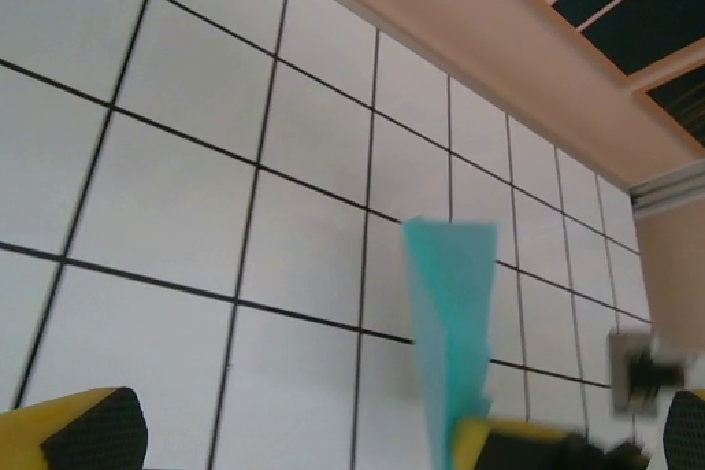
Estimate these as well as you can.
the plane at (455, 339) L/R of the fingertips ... right
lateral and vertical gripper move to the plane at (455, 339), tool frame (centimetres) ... right: 3.3 / down: 14.1
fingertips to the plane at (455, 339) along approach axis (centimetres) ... 19.4
